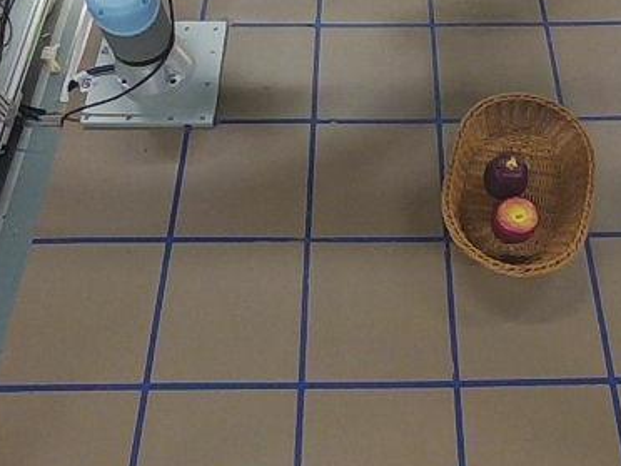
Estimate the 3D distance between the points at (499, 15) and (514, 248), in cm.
52.7
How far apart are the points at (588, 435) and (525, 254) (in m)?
0.28
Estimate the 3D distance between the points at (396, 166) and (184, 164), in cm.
39.2
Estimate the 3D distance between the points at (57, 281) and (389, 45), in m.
0.75
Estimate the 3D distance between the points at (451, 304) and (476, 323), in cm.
4.9
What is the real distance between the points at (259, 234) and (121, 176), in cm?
28.6
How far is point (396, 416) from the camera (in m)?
0.92
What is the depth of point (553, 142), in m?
1.13
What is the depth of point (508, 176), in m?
1.01
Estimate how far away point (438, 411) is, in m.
0.93
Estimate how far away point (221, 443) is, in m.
0.91
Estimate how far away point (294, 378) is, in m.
0.95
